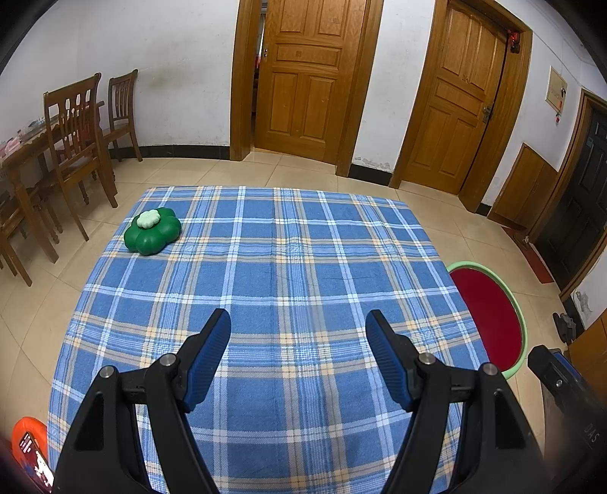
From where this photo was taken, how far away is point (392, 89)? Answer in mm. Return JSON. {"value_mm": 1252}
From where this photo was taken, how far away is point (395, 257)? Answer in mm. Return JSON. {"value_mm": 341}
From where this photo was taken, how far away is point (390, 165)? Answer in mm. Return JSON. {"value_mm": 1683}
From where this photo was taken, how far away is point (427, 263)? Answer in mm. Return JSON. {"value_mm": 343}
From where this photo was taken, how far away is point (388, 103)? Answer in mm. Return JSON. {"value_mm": 1336}
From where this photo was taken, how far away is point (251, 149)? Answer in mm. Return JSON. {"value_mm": 2005}
